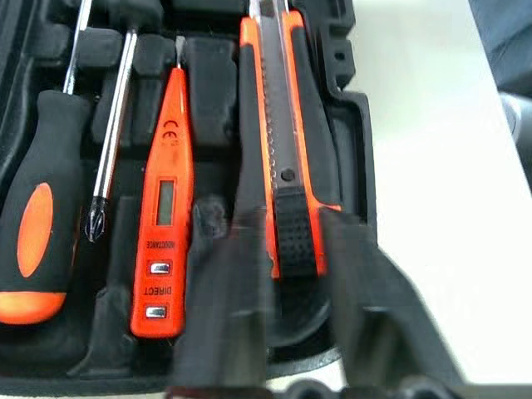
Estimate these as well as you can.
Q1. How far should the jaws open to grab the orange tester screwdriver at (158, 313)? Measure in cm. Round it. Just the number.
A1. 2

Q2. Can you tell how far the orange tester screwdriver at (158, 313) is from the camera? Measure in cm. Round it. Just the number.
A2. 10

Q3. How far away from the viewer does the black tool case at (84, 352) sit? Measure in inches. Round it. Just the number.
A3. 4

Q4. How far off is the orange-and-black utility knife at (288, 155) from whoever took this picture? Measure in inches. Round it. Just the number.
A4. 5

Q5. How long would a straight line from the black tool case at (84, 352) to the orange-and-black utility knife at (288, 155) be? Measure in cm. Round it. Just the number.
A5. 9

